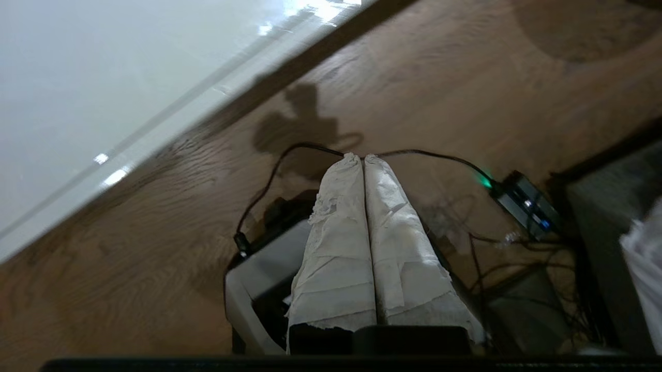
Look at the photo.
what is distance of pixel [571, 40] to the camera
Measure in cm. 80.0 centimetres
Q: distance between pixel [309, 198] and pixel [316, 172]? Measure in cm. 8.0 centimetres
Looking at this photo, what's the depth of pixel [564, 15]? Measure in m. 0.779 metres
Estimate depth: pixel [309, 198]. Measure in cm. 92.7 centimetres
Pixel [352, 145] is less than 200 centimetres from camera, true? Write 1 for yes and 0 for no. 1
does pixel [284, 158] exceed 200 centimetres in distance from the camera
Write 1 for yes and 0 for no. 0
